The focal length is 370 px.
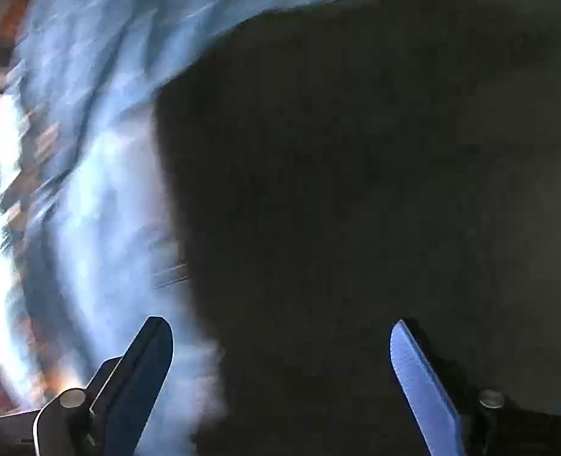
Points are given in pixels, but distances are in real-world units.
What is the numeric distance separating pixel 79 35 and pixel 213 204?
0.327 m

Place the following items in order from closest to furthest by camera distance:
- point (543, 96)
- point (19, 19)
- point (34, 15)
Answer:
point (543, 96) < point (34, 15) < point (19, 19)

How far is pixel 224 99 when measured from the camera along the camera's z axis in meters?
0.249

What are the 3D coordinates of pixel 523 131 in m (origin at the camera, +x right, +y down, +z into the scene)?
(0.117, -0.046, 0.146)

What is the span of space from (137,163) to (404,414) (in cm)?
28.6

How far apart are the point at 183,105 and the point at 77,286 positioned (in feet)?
0.845

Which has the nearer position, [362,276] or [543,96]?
[543,96]

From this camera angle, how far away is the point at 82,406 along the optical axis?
0.069 m

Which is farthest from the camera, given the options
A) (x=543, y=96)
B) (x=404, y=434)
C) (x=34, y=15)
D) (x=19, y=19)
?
(x=19, y=19)

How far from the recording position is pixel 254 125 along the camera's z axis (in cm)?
23.8

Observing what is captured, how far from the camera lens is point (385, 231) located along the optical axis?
0.634 ft

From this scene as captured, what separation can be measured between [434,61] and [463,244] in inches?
3.82

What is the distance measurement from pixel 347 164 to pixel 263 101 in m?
0.073

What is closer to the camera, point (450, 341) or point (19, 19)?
point (450, 341)

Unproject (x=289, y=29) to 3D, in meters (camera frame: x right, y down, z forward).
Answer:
(0.006, -0.129, 0.218)

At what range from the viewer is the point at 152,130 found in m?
0.295

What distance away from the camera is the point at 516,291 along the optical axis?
0.154 m

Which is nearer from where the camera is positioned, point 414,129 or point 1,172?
point 414,129

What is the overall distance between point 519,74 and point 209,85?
205 millimetres

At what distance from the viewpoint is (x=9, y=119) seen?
0.488m

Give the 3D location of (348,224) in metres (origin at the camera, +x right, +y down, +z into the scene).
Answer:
(0.038, -0.002, 0.206)

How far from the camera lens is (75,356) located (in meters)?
0.402

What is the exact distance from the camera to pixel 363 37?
7.55 inches
